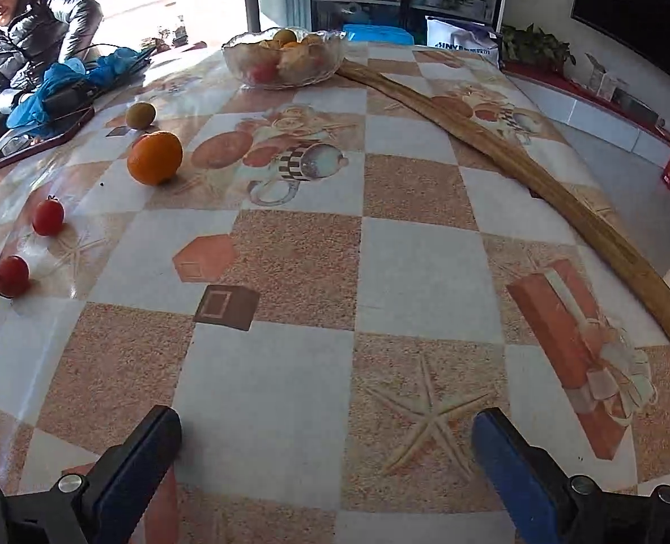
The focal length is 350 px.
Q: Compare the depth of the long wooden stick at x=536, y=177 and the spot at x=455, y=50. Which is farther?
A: The spot at x=455, y=50.
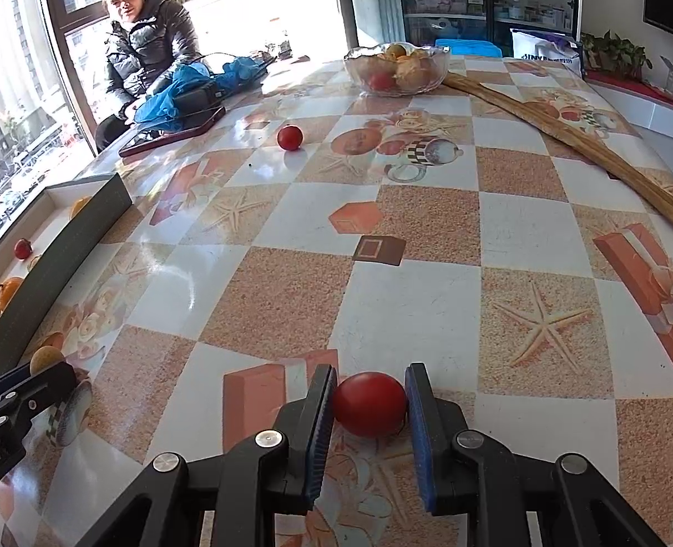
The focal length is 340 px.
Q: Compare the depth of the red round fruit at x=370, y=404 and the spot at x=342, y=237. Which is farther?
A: The spot at x=342, y=237.
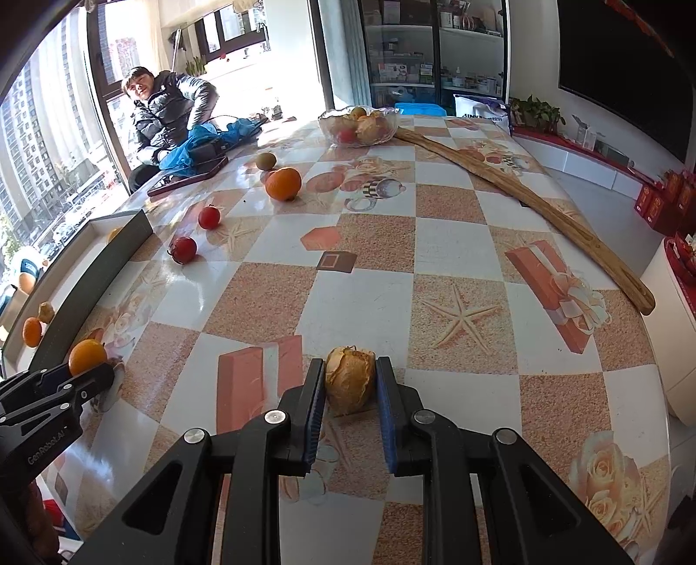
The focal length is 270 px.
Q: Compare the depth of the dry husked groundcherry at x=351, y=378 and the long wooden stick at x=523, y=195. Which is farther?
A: The long wooden stick.
